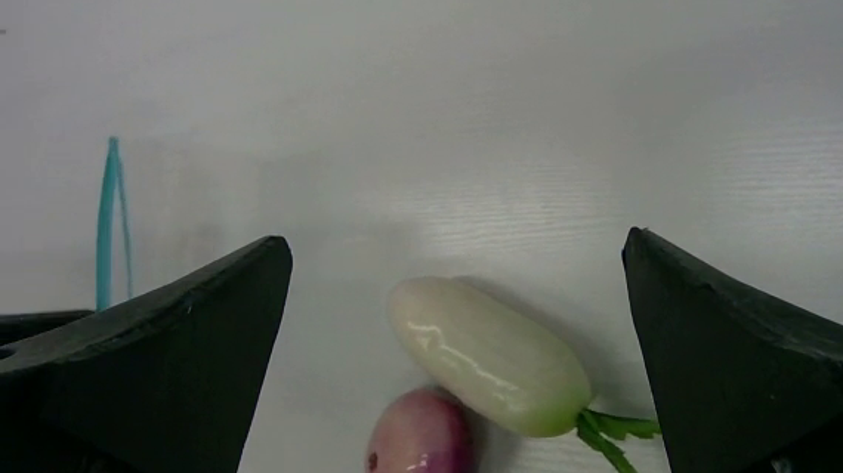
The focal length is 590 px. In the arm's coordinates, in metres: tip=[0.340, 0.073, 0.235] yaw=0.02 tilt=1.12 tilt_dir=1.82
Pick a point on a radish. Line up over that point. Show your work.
Radish: pixel (491, 356)
Going straight down, the gripper lands at: (626, 263)
Offset right in the picture: about -0.063 m
Offset up in the picture: about -0.048 m
Picture right, in the arm's axes = (cos(yaw), sin(yaw)) = (cos(0.02), sin(0.02)) = (1.000, 0.020)
Picture up, in the arm's axes = (-sin(yaw), cos(yaw)) = (-0.020, 1.000)
Move = offset right * picture right + offset up * picture up = -0.063 * (1.000, 0.020) + (-0.048) * (-0.020, 1.000) = (-0.062, -0.049) m
New position = tip + move = (0.340, 0.073) + (-0.062, -0.049) = (0.278, 0.024) m
Distance to move = sqrt((-0.062)^2 + (-0.049)^2) = 0.079 m
Lined up to begin with (within 0.02 m)? 0.079 >= 0.02, so no
